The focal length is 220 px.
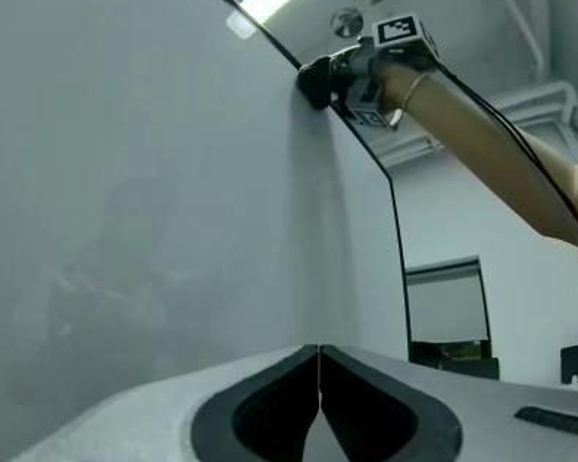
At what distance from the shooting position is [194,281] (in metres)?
0.144

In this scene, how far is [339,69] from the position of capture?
30.2cm

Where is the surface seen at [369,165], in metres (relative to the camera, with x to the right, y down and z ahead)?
(0.188, -0.157, 0.489)

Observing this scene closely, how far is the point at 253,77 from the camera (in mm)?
244

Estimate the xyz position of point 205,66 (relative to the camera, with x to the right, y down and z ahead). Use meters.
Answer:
(-0.087, -0.163, 0.191)

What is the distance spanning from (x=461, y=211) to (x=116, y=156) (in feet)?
6.973

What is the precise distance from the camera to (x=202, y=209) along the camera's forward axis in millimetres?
162

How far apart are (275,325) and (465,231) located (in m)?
1.956

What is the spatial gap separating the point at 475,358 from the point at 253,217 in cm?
204.8

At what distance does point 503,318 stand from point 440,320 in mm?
522

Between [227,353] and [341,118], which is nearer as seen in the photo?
[227,353]

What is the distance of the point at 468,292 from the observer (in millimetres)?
1428

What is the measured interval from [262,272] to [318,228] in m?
0.106

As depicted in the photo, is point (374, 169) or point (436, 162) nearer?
point (374, 169)

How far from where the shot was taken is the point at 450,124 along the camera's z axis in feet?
0.712

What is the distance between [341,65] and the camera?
0.295 metres

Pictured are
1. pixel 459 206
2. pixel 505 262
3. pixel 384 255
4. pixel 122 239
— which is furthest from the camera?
pixel 459 206

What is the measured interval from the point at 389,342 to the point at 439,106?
0.385 meters

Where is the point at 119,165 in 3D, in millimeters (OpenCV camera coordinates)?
(-108, -42, 123)

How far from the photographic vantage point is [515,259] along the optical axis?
114.4 cm

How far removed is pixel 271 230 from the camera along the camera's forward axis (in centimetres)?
20.9

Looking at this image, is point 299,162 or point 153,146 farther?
point 299,162

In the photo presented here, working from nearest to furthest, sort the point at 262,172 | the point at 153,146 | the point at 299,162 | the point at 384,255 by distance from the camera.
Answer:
1. the point at 153,146
2. the point at 262,172
3. the point at 299,162
4. the point at 384,255
